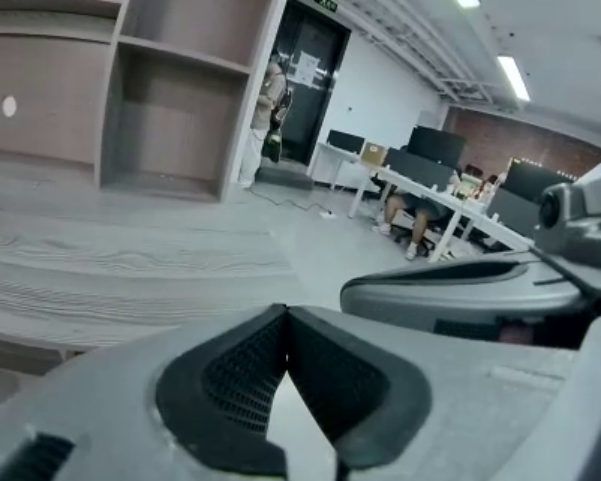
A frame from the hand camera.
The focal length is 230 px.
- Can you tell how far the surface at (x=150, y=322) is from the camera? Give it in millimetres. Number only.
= 188
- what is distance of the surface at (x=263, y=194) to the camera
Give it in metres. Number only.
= 2.594
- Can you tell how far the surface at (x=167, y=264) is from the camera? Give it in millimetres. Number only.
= 258
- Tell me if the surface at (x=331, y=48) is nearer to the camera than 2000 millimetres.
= No.
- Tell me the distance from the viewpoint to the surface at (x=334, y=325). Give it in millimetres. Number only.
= 91
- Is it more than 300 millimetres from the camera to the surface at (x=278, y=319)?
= No.
